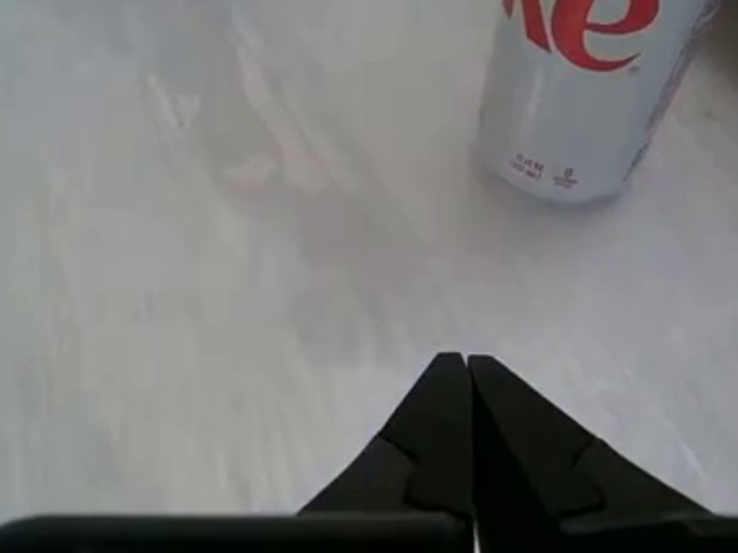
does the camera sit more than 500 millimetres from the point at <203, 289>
no
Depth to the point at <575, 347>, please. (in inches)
8.9 inches
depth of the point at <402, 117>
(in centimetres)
28.4 centimetres
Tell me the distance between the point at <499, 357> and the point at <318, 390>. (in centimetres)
6.2 centimetres
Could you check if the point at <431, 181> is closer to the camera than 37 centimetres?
yes
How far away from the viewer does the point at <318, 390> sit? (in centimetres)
22.0 centimetres
